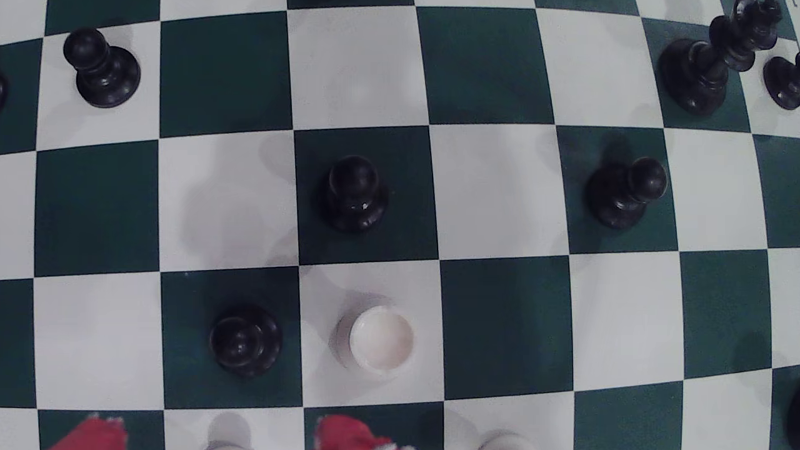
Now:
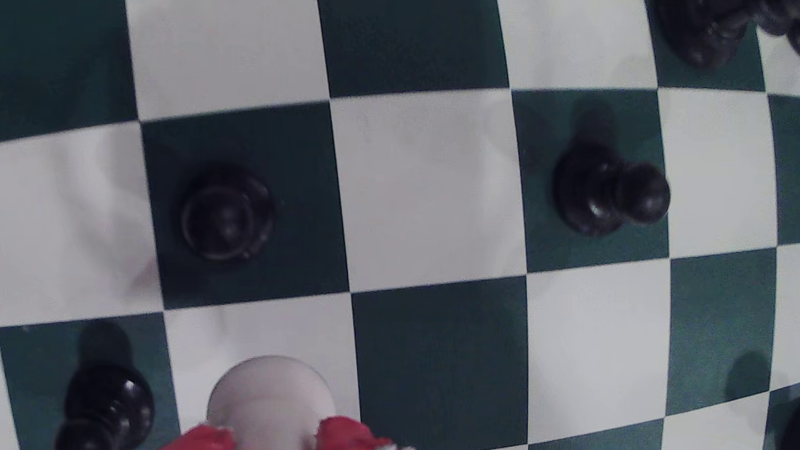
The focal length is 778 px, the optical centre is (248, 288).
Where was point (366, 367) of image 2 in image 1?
[449, 320]
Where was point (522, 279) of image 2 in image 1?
[565, 258]
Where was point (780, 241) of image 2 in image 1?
[770, 245]
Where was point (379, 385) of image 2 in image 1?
[459, 336]
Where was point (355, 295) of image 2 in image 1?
[443, 262]
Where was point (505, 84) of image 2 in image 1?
[551, 121]
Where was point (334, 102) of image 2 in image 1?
[432, 127]
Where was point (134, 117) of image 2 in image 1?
[289, 127]
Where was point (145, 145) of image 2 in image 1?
[296, 146]
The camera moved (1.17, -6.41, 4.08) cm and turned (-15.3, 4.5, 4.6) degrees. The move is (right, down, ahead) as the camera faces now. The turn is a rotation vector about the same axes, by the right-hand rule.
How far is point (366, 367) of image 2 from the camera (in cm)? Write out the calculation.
Match in image 1: (449, 320)
Lens distortion: small
Without the rotation = (449, 320) rotated by (15.3, -4.5, -4.6) degrees = (383, 96)
Parallax in y = 96 - 367 = -271 px
Pixels from centre = 96 - 288 = -192 px
Depth = (focal length * move down - pixels from centre * move ahead) / parallax = (778 * (-6.41) - (-192) * 4.08) / (-271) = (-4986.98 - (-783.36)) / (-271) = -4203.62 / (-271) = 15.5 cm
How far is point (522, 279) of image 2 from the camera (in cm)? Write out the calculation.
Match in image 1: (565, 258)
Lens distortion: too large to triangulate
Depth ~ 15.0 cm
